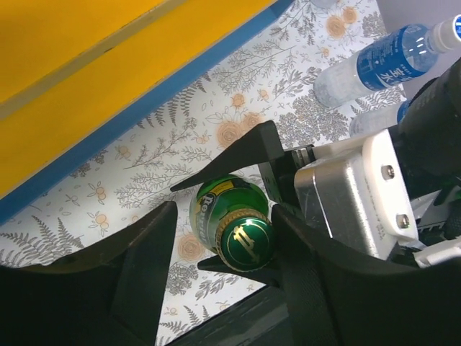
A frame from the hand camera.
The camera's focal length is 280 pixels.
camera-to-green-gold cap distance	124 millimeters
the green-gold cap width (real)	26 millimeters
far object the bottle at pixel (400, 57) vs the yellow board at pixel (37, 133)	The bottle
